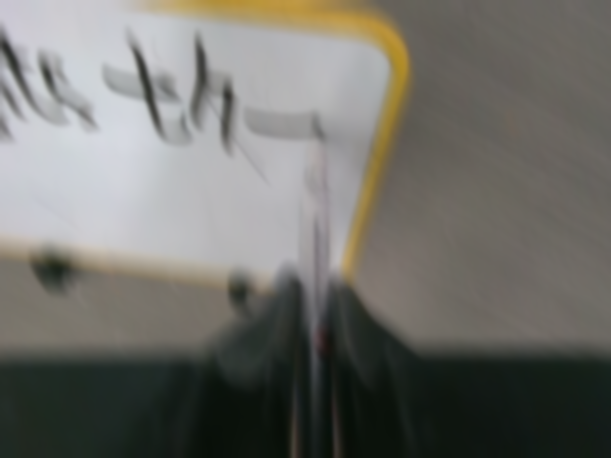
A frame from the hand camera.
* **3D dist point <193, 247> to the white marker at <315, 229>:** 16 centimeters
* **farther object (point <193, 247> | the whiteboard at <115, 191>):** point <193, 247>
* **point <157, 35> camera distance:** 15 centimeters
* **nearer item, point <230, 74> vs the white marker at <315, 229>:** the white marker at <315, 229>
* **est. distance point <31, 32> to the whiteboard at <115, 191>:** 9 centimeters
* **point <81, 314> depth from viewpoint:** 34 centimeters
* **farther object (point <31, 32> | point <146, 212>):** point <146, 212>
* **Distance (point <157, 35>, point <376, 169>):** 10 centimeters
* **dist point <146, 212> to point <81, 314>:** 15 centimeters
